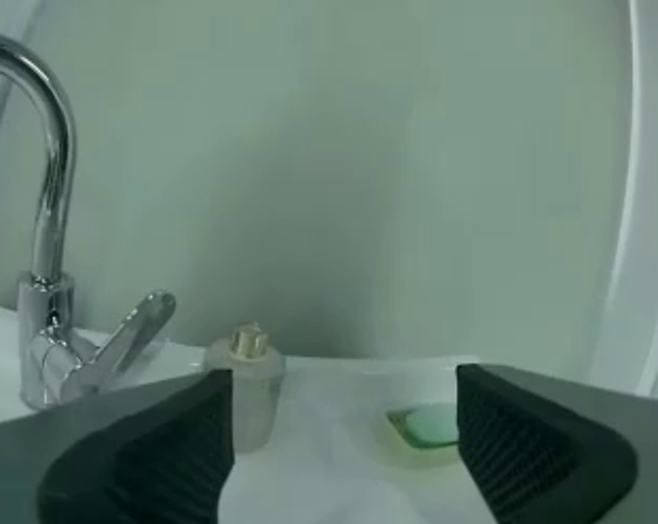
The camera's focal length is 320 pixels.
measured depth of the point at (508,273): 63.5 cm
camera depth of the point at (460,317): 60.4 cm
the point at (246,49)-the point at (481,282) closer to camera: The point at (246,49)
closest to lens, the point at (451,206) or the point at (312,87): The point at (312,87)
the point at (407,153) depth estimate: 50.1 cm
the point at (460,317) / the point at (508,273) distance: 15.7 cm
